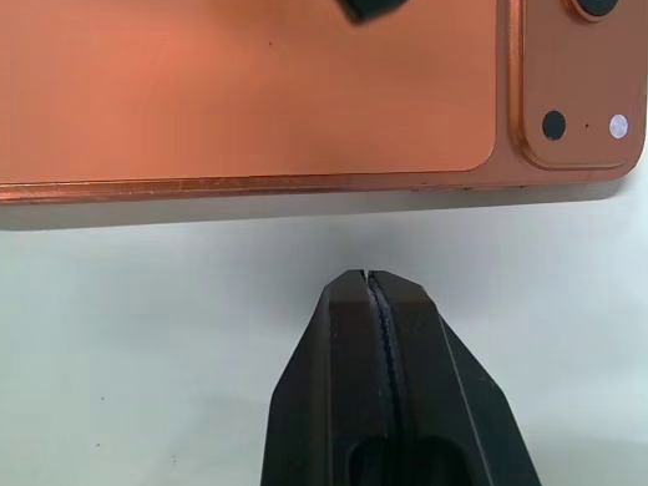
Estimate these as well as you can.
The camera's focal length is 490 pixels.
How far are the spot at 618,28 and the spot at 273,416 from each other?
A. 0.20 metres
B. 0.14 metres
B.
How far are the spot at 560,229 and the spot at 546,384 from each other?
A. 0.04 metres
B. 0.38 metres
C. 0.18 metres
D. 0.09 metres
A.
How far are the spot at 302,342 and the spot at 600,190 from each other?
A. 0.17 metres
B. 0.25 metres
C. 0.12 metres
C.
From where this photo was taken, how far away is the spot at 546,384?
A. 0.13 metres
B. 0.26 metres
C. 0.06 metres
A.
Please report the distance between the lens and the spot at 273,416.
A. 0.06 metres
B. 0.10 metres
A.
